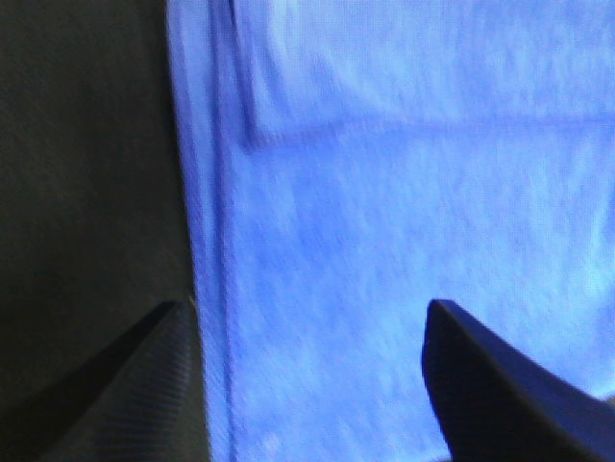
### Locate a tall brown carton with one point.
This photo doesn't show any tall brown carton.

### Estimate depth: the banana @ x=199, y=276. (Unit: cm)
No banana in view, so I can't say.

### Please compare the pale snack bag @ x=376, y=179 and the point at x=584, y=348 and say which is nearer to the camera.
This image doesn't seem to have a pale snack bag in it.

